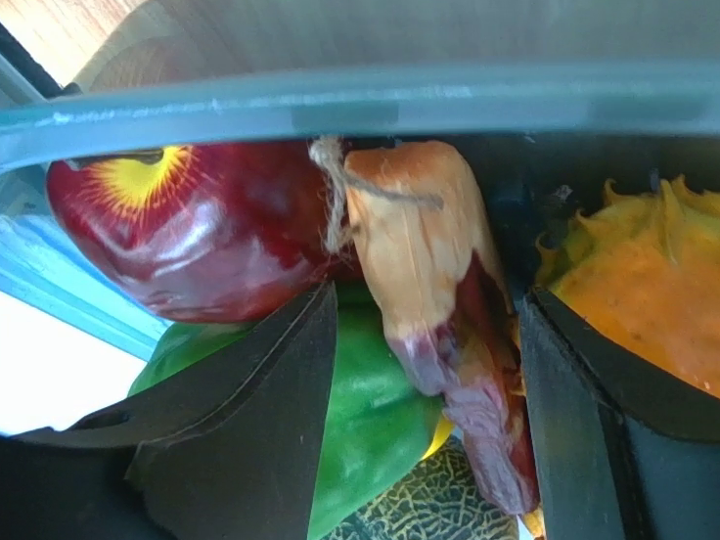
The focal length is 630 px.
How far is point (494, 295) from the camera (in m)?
0.159
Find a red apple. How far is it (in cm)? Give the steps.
Position in the image: (182, 227)
Edge pixels: (81, 250), (327, 219)
Span in pixels = √((327 − 81)² + (250 − 219)²) = 248 px
Actual span ≈ 5.7 cm
Distance from the camera = focal length × actual span / span in pixels = 630 × 5.7 / 248 = 14.5 cm
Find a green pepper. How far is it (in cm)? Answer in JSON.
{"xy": [382, 411], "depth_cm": 16.9}
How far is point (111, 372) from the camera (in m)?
0.501
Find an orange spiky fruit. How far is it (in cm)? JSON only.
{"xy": [703, 294], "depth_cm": 15.0}
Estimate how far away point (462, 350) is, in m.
0.147
